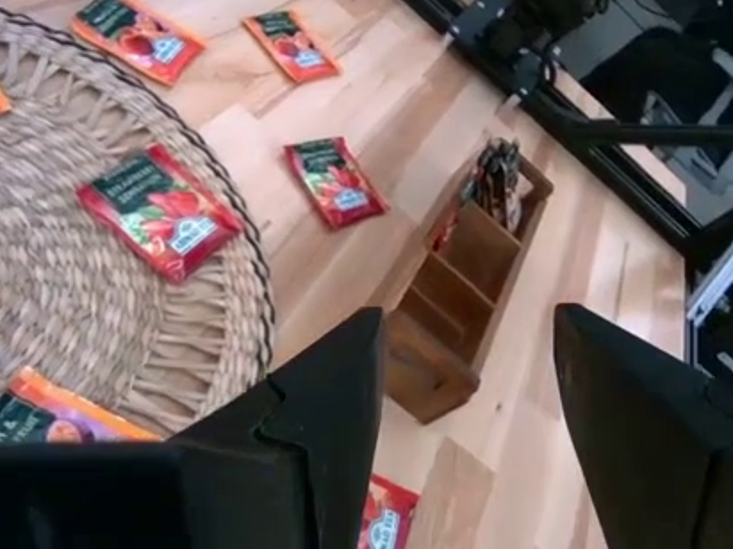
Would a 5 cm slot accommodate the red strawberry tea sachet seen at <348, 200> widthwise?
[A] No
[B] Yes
[A] No
